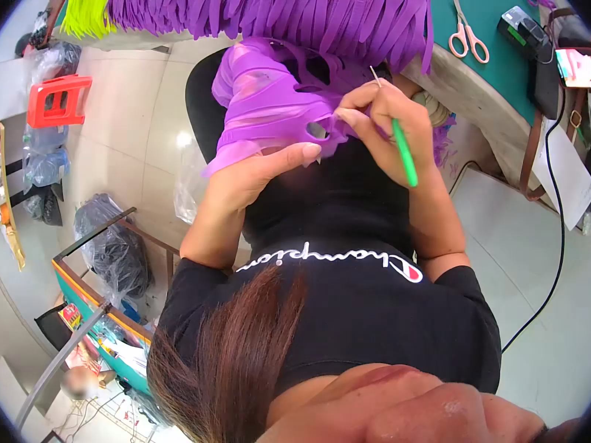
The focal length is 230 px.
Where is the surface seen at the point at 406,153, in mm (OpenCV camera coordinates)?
(97, -59, 175)

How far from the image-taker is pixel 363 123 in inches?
7.35

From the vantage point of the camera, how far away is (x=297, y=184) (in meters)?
0.424

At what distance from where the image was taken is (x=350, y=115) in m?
0.189

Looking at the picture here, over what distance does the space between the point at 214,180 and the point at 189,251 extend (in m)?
0.161

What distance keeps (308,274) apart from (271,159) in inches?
4.87

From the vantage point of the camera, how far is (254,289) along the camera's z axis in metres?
0.217

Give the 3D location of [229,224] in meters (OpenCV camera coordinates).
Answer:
(-0.077, 0.004, 0.257)

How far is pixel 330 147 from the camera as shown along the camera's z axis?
0.754 feet

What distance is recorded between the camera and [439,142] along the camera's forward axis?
0.717 metres

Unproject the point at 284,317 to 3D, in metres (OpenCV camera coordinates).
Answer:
(-0.010, 0.087, 0.194)

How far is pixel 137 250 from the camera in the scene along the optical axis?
49.84 inches

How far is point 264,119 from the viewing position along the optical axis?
18.3 centimetres

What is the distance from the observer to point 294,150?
19.9 cm
